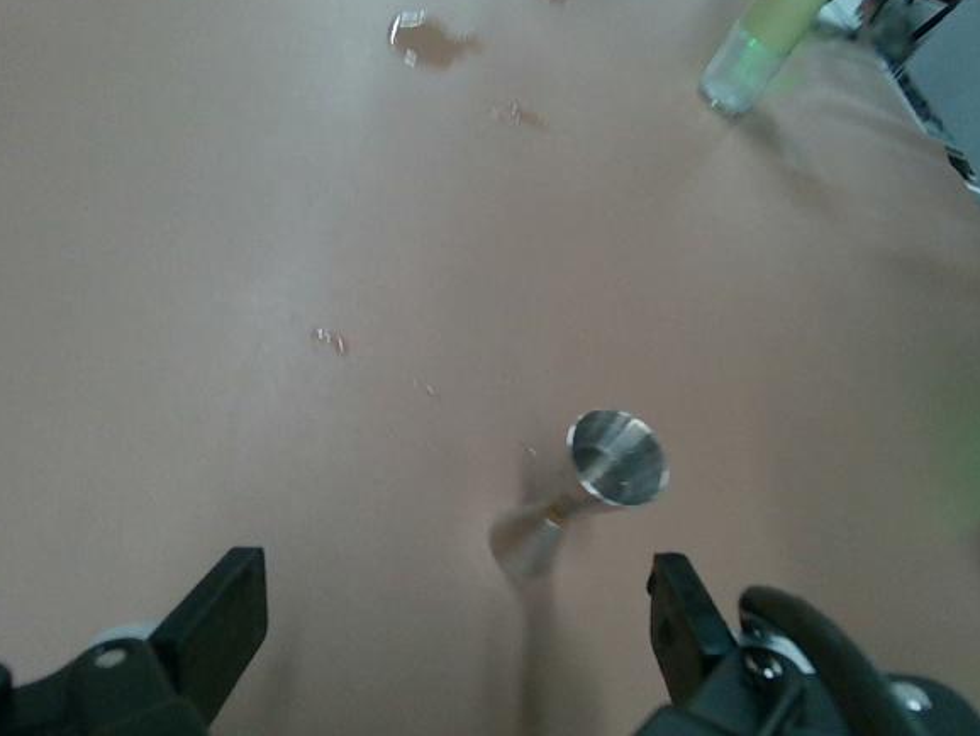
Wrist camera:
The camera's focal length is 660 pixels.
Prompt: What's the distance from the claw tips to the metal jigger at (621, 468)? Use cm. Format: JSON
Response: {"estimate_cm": 15.6}

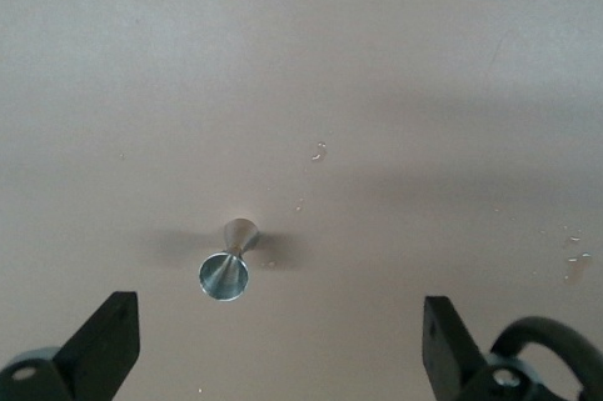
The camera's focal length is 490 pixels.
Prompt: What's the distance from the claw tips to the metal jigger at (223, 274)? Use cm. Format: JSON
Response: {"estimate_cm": 33.0}

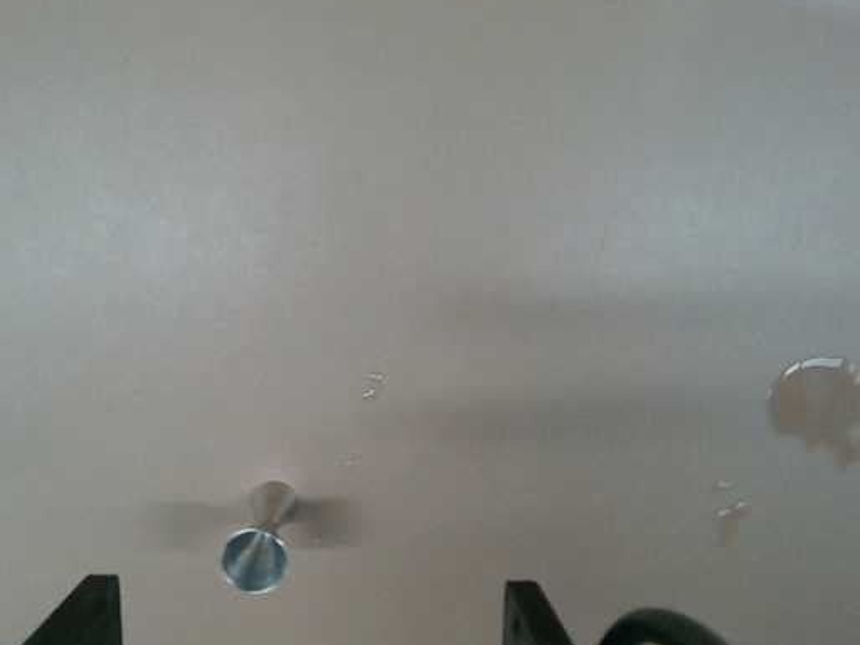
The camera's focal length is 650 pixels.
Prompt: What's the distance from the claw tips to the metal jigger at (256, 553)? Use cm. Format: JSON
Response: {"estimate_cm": 32.8}

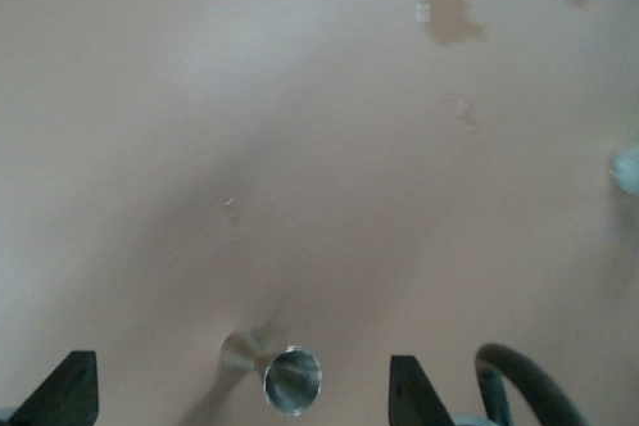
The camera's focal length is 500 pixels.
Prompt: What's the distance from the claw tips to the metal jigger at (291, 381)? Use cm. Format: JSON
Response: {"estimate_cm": 24.0}

